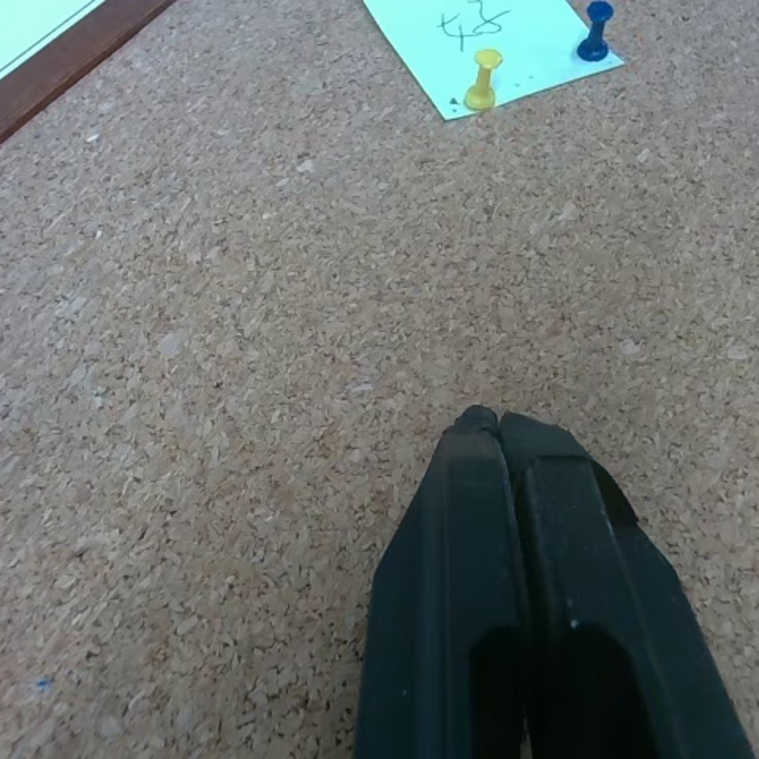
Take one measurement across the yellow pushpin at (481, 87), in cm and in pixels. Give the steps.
True span ≈ 1.4 cm
Opposite edges: (478, 110), (488, 49)
Span in pixels = √((488 − 478)² + (110 − 49)²) = 62 px
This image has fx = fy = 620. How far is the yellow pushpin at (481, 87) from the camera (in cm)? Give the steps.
Depth = focal length × true span / span in pixels = 620 × 1.4 / 62 = 14.0 cm
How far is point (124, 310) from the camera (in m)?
0.126
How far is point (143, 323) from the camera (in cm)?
12.4
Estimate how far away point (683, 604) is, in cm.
6.4
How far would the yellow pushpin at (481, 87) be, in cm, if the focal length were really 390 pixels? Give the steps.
Depth = focal length × true span / span in pixels = 390 × 1.4 / 62 = 8.8 cm
